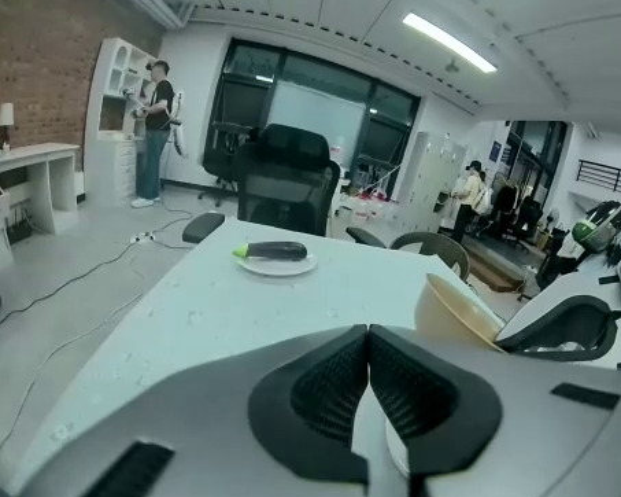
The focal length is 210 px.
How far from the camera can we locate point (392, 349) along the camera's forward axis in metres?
0.086

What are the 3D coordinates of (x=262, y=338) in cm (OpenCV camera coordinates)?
(-7.0, 12.6, 29.2)

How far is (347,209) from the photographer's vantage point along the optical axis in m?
3.342

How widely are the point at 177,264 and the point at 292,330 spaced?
0.253 meters

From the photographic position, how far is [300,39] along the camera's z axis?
7.441ft

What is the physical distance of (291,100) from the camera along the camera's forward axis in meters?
3.024

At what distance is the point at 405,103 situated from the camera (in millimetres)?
2996

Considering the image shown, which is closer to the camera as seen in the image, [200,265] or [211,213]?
[200,265]

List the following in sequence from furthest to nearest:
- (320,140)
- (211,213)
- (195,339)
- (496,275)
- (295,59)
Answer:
(295,59)
(496,275)
(320,140)
(211,213)
(195,339)

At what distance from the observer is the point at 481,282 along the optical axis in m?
2.109

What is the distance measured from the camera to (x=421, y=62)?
7.039ft

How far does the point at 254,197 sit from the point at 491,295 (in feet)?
8.640

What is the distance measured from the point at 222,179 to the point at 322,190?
7.885ft

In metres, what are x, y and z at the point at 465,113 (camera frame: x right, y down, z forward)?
(2.807, -2.559, 2.673)

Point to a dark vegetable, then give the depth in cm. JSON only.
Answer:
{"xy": [278, 253], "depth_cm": 46.1}

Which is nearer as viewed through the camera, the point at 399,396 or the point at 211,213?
the point at 399,396

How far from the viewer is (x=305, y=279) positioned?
43.6cm

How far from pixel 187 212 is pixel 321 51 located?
3.068 meters
